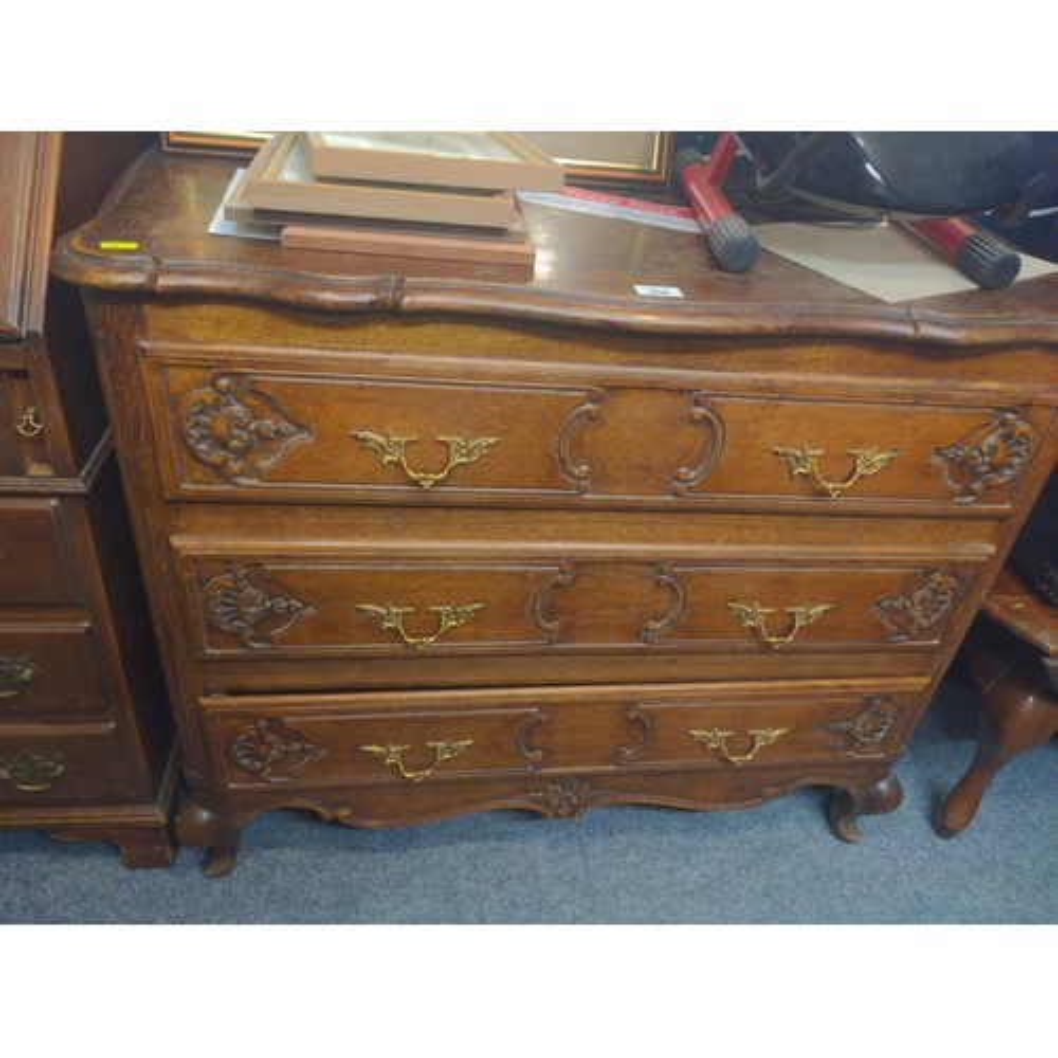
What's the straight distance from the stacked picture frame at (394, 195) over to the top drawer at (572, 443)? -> 1.1 feet
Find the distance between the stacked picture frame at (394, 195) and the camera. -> 3.9 feet
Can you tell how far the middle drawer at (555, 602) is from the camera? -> 4.6 feet
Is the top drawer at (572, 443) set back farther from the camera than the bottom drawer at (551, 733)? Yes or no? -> No
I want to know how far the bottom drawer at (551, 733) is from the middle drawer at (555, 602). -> 0.8 feet
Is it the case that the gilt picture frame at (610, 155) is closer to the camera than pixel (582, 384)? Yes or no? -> No
